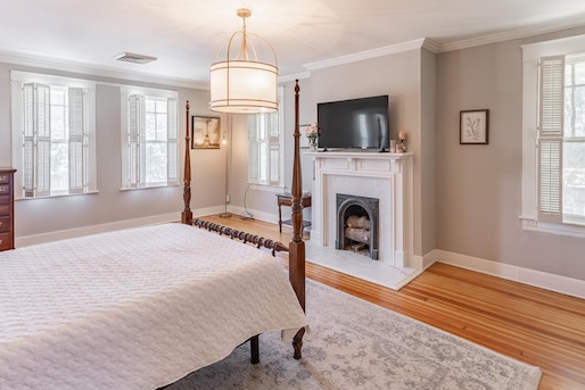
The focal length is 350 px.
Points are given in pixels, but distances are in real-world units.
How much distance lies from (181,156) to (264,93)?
4223 millimetres

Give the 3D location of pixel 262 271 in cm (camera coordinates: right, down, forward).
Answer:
(-18, 45, 209)

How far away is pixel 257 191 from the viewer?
661 cm

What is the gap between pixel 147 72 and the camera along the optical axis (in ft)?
17.9

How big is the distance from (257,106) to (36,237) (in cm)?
423

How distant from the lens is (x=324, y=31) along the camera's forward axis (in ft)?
11.2

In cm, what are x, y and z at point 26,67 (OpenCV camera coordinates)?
(-355, -171, 460)

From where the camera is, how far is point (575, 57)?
3158 mm

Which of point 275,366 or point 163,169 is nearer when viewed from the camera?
point 275,366

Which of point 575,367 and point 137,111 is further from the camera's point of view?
point 137,111

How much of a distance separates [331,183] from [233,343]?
10.2ft

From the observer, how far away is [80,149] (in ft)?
16.8

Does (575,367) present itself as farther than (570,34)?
No

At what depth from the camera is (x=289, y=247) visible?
2360mm

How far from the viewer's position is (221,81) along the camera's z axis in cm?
251

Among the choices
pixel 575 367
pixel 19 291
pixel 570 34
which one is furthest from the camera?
pixel 570 34

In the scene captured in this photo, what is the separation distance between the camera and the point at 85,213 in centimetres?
530

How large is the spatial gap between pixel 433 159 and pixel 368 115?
947mm

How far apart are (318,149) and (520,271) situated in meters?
2.77

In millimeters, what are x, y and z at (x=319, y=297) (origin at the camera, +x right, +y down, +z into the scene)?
(255, 971, 3335)

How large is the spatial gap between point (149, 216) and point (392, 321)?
4635 mm

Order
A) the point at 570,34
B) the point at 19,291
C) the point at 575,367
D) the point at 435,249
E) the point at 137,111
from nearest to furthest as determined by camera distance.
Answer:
1. the point at 19,291
2. the point at 575,367
3. the point at 570,34
4. the point at 435,249
5. the point at 137,111

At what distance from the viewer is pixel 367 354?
2464mm
